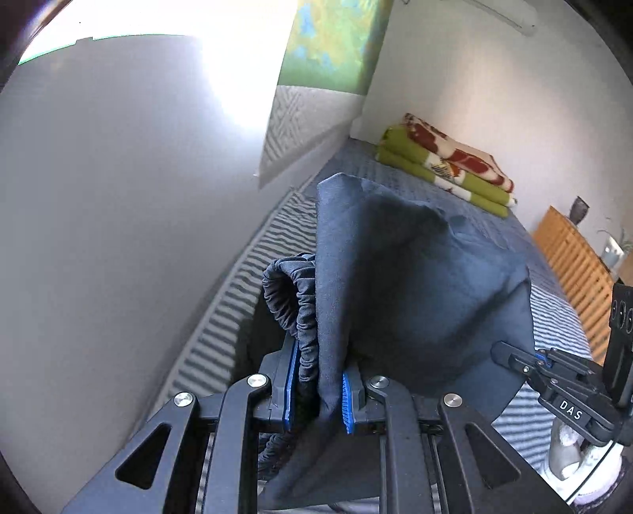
From the camera, how far is point (463, 145) in millimetres? Just the number. 1162
If I'm looking through this camera, how far away is point (509, 150) in millimetres? Just the number. 1148
What is the direct line distance between point (364, 154) and point (340, 288) in millimetres? Just the number. 1389
Say the depth of point (340, 288). In millimetres, please. Just the number. 96
Estimate depth: point (364, 154). In millimetres, please. Just the number. 1295
Check whether the distance from the camera to point (482, 164) exceeds 700 mm. Answer yes or no. yes
I want to know how far point (457, 196) is from the camera. In millimetres, please. Just the number. 1141
Tell me the distance from the camera to point (499, 116). In millimetres, please. Just the number. 1030
